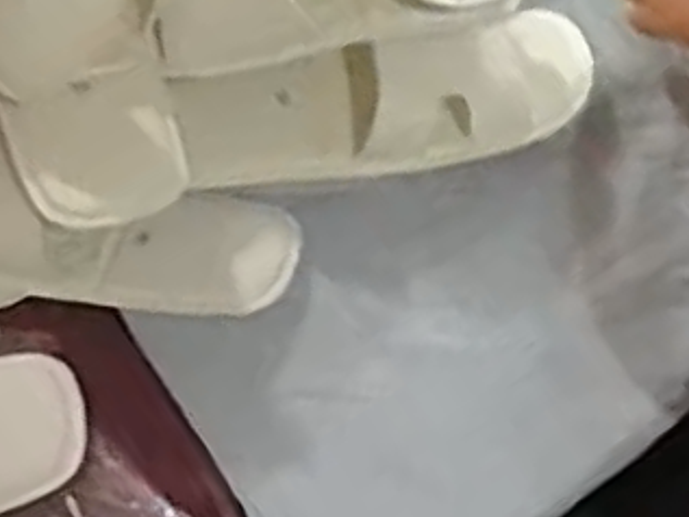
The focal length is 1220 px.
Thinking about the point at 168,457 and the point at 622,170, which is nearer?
the point at 168,457

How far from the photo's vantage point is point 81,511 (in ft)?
1.947

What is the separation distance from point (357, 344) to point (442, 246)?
6.9cm

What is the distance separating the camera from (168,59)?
64.6 centimetres

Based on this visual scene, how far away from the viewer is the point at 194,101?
2.142 feet

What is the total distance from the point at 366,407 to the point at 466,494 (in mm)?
66

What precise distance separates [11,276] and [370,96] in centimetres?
20.4

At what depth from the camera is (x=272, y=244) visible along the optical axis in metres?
0.650

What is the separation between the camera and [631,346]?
0.621m

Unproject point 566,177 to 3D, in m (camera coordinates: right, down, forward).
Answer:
(0.123, -0.045, 0.667)

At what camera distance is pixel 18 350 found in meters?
0.627

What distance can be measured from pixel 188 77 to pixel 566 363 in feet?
0.812

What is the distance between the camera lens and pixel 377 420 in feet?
2.038

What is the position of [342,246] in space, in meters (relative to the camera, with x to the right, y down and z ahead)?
(-0.001, -0.007, 0.652)

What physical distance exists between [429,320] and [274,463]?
10.5 centimetres

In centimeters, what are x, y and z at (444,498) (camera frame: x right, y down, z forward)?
(5.0, 11.7, 60.8)

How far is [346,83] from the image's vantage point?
65.6cm

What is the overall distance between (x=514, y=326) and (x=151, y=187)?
0.639 feet

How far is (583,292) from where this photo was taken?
2.117 ft
